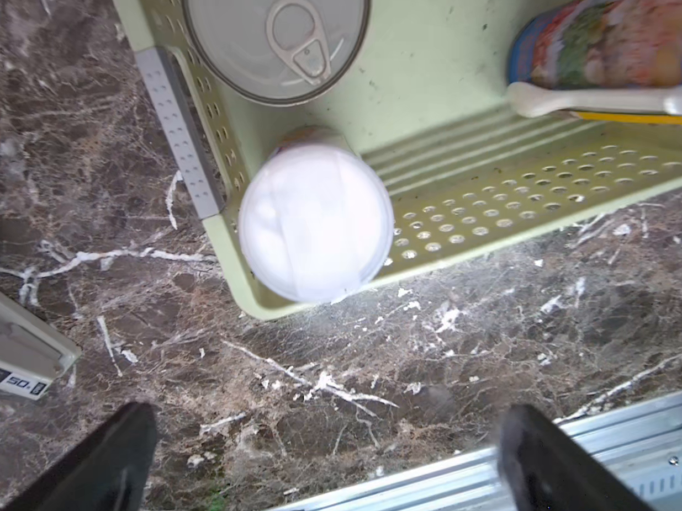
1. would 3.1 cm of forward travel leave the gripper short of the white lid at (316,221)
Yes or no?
Yes
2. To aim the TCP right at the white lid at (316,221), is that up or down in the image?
up
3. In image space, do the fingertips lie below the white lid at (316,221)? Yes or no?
Yes
